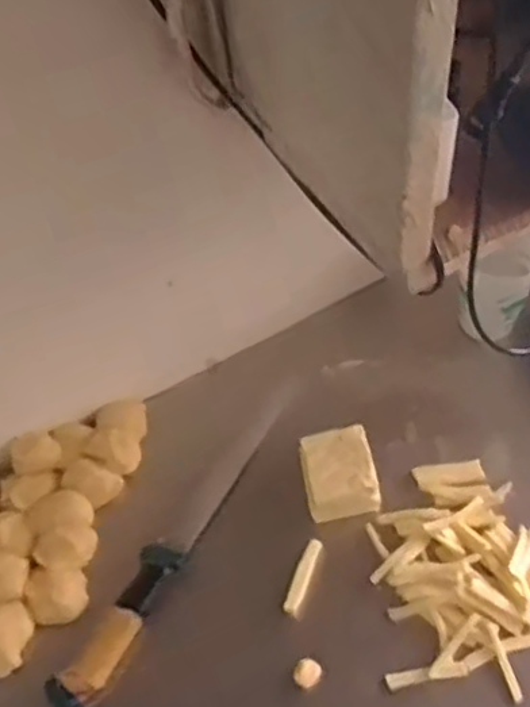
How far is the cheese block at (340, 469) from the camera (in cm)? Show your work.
Opposite edges: (329, 429), (349, 518)
Real size ≈ 7.5 cm
Apparent size = √((349 − 329)² + (518 − 429)²) = 91 px
Focal length ≈ 790 px
Depth = focal length × real size ÷ apparent size = 790 × 7.5 ÷ 91 = 65.1 cm
